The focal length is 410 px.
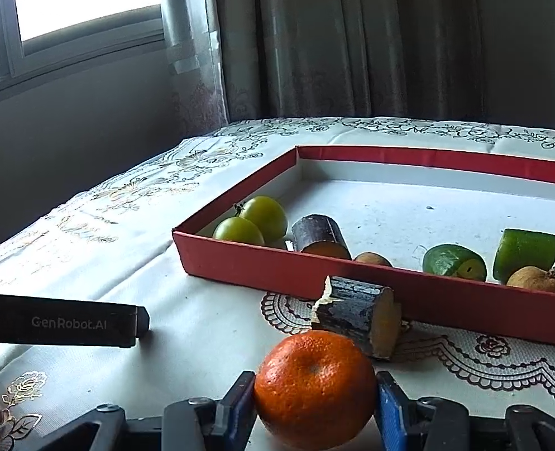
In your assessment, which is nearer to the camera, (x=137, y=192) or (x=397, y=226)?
(x=397, y=226)

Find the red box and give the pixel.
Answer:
(431,294)

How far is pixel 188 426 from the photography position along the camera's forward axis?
8.1 cm

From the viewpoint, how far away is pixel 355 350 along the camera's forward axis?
0.12 meters

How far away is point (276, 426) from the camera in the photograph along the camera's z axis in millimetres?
116

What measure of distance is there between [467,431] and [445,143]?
1.553 feet

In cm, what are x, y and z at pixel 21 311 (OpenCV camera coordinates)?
(-10.5, 3.1, 14.5)

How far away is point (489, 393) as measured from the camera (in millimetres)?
155

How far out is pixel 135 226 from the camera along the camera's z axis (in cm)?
39.5

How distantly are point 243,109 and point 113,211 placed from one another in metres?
0.45

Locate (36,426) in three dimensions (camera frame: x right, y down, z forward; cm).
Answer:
(-12.6, 9.6, 16.9)

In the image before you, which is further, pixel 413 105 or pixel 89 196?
pixel 413 105

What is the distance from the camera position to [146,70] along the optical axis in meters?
0.89

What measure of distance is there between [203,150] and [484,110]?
1.00m

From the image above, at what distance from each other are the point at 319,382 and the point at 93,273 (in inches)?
10.45

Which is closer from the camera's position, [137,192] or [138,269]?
[138,269]

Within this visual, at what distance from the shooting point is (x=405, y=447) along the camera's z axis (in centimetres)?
8.2

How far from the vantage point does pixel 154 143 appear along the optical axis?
0.93 m
